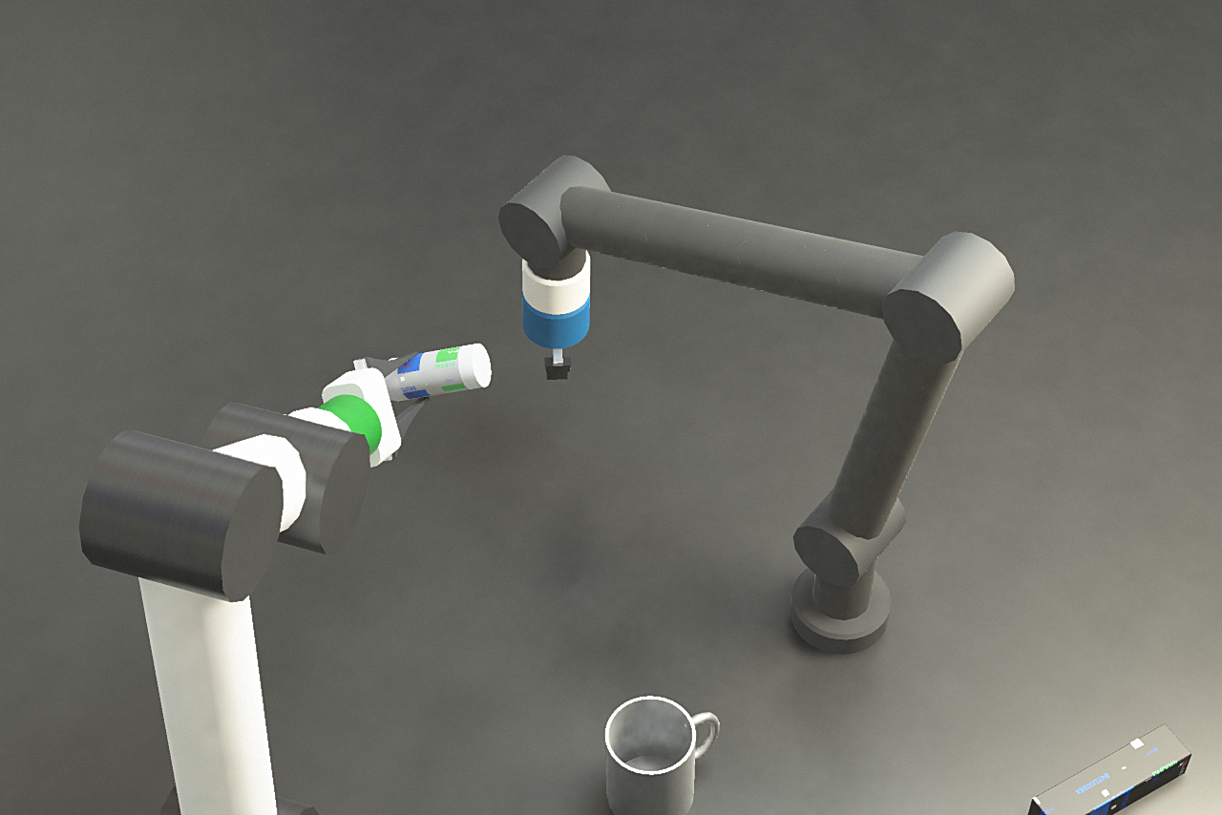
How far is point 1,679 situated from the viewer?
2216 mm

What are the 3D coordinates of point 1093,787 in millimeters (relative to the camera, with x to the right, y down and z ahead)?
(480, 378, 2070)

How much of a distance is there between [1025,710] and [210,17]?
1523mm

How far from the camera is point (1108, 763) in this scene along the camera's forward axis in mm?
2087

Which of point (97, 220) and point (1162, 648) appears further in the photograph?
point (97, 220)

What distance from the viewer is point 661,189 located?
2693mm

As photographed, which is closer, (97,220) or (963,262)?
(963,262)

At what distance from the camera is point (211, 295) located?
8.464 feet

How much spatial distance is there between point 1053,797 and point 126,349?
3.980ft

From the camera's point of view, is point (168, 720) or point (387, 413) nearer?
point (168, 720)

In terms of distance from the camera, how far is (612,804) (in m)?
2.09

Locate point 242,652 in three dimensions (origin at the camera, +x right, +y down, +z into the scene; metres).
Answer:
(-0.297, 0.197, 1.676)

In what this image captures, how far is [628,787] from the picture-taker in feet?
6.67

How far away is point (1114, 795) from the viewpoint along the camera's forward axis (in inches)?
81.25

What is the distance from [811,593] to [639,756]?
0.26m

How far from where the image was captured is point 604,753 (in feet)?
7.04

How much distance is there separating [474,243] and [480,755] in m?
0.75

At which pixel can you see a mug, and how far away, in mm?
(653, 748), 2130 mm
